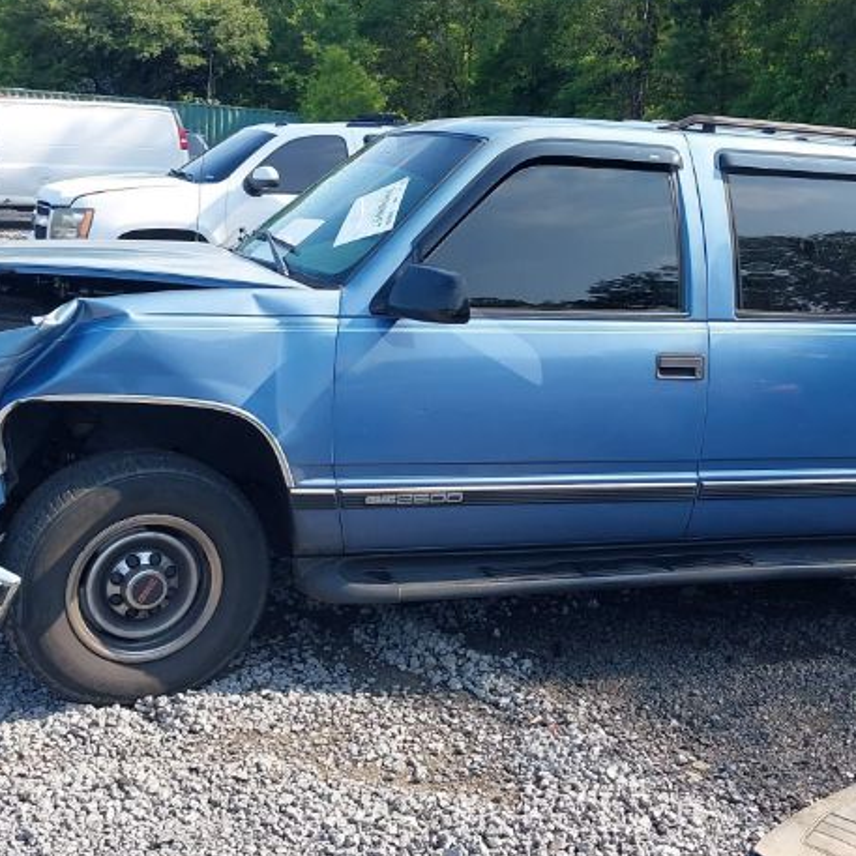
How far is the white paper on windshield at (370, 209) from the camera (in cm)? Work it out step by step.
Opposite edges: (333, 246), (408, 179)
Real size ≈ 37.5 cm
Size in pixels = √((408 - 333)² + (246 - 179)²) = 101 px
Focal length ≈ 1280 px
Distance from the camera = focal length · real size / size in pixels = 1280 · 37.5 / 101 = 475.2 cm
